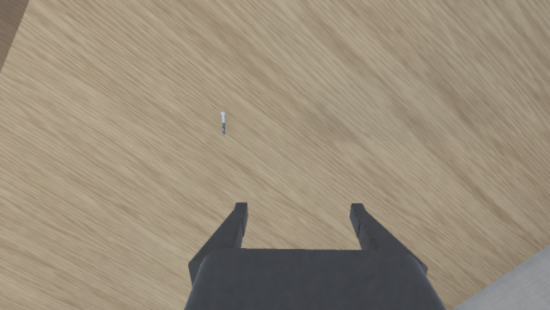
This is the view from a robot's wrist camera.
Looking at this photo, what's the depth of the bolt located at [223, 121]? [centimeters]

That's 33.3 cm.

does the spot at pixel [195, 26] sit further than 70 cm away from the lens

no

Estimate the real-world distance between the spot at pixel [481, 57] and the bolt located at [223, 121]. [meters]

It's about 0.322 m.

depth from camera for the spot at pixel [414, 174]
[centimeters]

It's 36.1 cm away.

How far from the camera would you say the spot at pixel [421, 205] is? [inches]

About 14.9 in.

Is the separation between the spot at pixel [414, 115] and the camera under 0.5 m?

yes

